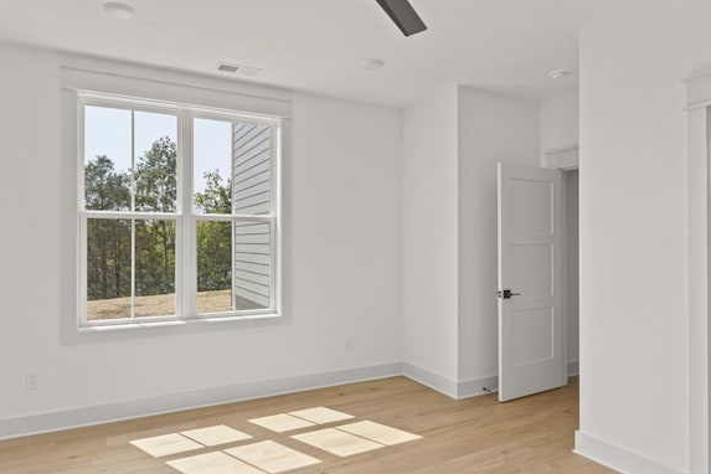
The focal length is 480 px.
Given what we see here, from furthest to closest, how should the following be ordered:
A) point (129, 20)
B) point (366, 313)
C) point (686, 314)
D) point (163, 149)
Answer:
point (366, 313), point (163, 149), point (129, 20), point (686, 314)

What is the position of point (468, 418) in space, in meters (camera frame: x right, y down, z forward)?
(0.85, 1.36, 3.59)

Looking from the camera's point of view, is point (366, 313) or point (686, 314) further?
point (366, 313)

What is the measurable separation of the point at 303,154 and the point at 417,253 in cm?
143

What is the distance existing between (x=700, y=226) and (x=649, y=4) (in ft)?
4.05

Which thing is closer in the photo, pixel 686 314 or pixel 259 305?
pixel 686 314

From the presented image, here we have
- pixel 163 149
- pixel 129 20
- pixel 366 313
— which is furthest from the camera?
pixel 366 313

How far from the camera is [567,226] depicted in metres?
4.91

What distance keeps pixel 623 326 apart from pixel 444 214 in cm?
183

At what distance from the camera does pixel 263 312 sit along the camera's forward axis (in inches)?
167

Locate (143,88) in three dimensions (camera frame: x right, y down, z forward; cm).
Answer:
(-161, -112, 366)

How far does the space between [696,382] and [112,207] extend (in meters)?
3.89

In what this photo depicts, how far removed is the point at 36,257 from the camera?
3.33m

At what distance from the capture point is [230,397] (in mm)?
3955

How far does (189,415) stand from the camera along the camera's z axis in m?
3.66

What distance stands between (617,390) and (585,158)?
139 cm

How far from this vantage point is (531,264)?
416 centimetres

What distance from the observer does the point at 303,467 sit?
9.25 feet

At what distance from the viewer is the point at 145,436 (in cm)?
326

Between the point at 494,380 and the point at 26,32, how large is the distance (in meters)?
4.37

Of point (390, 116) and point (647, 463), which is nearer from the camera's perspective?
point (647, 463)

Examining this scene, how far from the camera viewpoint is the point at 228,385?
396 centimetres

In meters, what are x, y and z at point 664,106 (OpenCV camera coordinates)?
(1.63, -0.69, 2.55)
